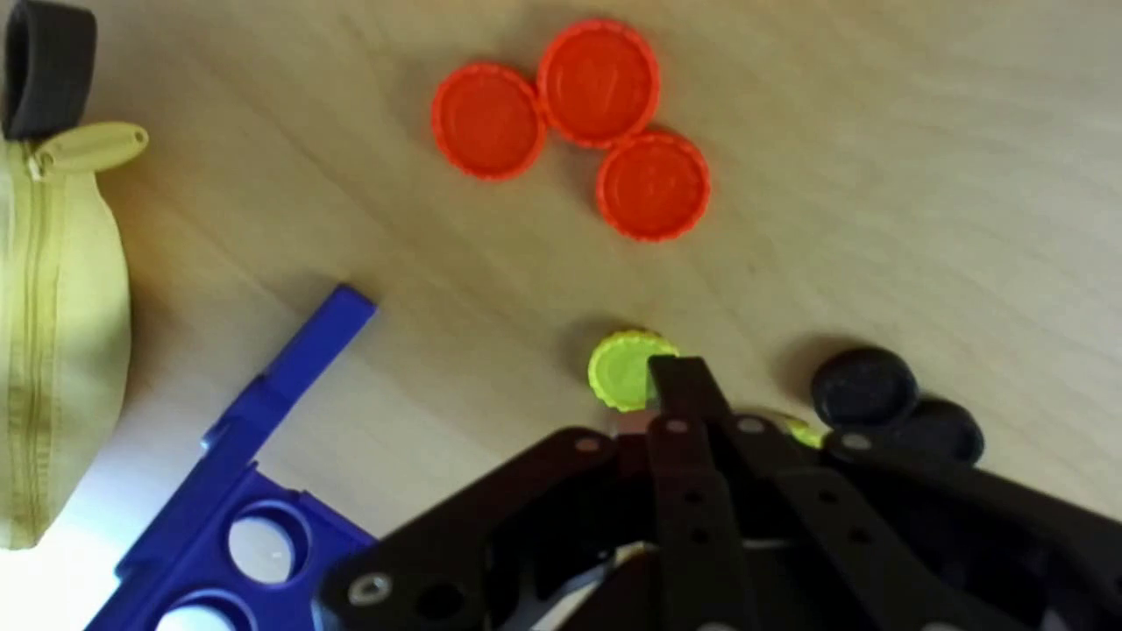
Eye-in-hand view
I need the width of the red circle at (x=488, y=124). -> 3.1 centimetres
I need the width of the red disc at (x=652, y=182). -> 3.1 centimetres
Which one is closer up, the red disc at (x=652, y=182) or the yellow pouch? -> the red disc
